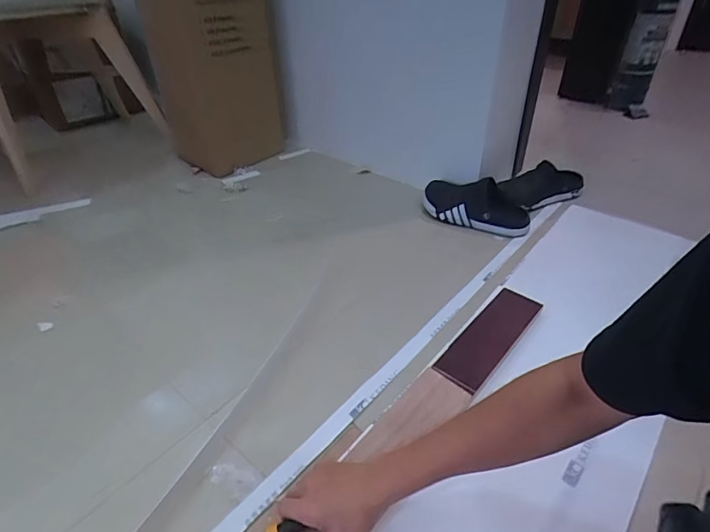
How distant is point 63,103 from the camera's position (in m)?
1.699

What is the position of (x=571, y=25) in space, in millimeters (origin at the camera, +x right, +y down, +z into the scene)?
(884, -984, 1807)

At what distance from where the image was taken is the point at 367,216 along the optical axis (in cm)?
147.0

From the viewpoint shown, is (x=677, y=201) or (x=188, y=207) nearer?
(x=188, y=207)

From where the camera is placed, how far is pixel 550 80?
1878 mm

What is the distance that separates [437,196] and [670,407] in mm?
868

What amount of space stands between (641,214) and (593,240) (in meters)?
0.767

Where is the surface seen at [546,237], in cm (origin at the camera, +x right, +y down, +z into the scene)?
(45.7, -6.9, 105.6)

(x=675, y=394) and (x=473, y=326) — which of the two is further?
(x=473, y=326)

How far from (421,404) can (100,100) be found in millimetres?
1714

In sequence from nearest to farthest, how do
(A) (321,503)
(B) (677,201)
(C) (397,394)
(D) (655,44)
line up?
(A) (321,503)
(C) (397,394)
(D) (655,44)
(B) (677,201)

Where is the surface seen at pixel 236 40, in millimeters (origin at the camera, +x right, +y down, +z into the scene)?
(-335, -636, 1245)

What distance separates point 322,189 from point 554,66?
3.944 feet

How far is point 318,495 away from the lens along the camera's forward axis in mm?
475

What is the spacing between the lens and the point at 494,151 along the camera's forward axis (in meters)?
1.278

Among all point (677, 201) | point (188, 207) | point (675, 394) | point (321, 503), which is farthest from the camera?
point (677, 201)

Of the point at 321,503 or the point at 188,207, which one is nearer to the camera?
the point at 321,503

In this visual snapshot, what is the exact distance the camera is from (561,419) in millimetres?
393

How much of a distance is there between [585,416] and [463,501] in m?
0.259

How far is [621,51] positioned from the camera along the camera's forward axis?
1.593 metres

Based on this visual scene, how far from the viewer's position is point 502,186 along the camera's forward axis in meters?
1.106

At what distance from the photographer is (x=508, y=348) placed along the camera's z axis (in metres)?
0.754

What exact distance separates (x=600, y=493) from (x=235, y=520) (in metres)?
0.468
